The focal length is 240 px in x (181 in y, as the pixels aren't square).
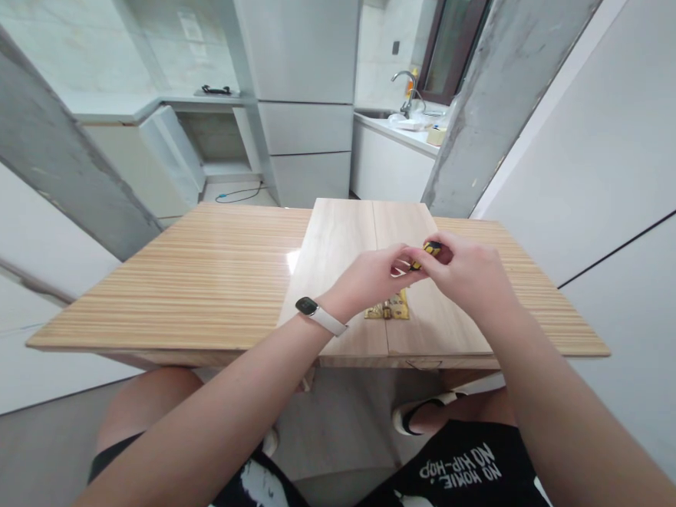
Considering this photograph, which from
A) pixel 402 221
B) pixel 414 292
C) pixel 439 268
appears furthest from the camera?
pixel 402 221

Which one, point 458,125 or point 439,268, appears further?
point 458,125

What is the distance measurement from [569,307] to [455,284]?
0.37 meters

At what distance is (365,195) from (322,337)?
182.5 cm

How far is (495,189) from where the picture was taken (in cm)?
65.4

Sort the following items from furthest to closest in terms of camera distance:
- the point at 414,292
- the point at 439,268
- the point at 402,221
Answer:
the point at 402,221, the point at 414,292, the point at 439,268

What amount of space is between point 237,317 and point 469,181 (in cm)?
77.9

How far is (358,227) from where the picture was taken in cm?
59.5

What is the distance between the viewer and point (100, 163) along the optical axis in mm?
585

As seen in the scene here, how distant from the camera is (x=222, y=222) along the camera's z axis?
0.62 meters

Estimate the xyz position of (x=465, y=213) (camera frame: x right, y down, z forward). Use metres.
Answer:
(0.445, -0.185, 0.770)

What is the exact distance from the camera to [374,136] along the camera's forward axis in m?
1.46

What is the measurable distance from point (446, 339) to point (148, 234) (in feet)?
2.47

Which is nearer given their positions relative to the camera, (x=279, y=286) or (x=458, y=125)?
(x=279, y=286)

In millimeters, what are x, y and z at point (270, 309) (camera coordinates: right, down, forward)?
(-112, 126, 439)

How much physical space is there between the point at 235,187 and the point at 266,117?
1083 mm

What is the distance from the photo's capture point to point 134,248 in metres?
0.59

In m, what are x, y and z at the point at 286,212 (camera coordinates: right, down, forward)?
(-0.133, -0.145, 0.652)

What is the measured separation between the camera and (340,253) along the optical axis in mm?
517

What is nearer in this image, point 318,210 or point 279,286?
point 279,286

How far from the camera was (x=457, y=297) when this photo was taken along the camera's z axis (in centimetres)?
24.0

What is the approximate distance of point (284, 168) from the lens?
156.3cm

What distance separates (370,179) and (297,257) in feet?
4.95
